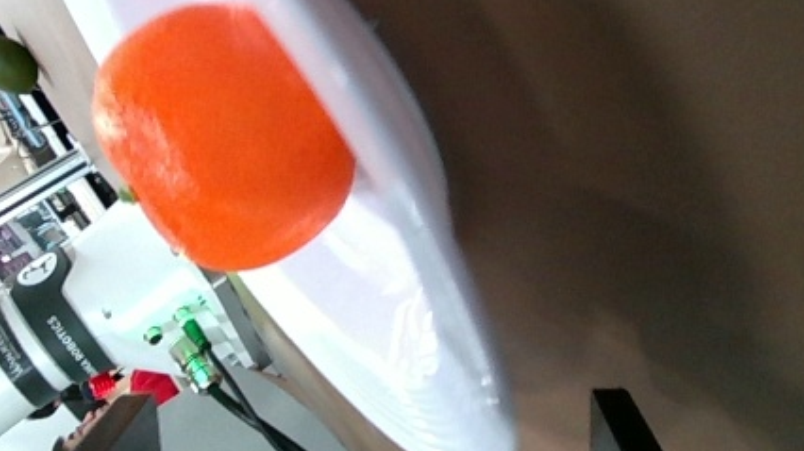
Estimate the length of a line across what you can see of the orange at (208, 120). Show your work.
Real size ≈ 6.2 cm
Opposite edges: (144, 26), (296, 249)
Size in the image = √((296 - 144)² + (249 - 26)²) = 270 px
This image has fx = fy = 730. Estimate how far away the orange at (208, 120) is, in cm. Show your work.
Depth = focal length × real size / size in the image = 730 × 6.2 / 270 = 16.8 cm
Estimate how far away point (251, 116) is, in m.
0.158
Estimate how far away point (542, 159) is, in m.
0.153
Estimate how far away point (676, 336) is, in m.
0.150
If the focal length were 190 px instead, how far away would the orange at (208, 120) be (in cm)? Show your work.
Depth = focal length × real size / size in the image = 190 × 6.2 / 270 = 4.4 cm
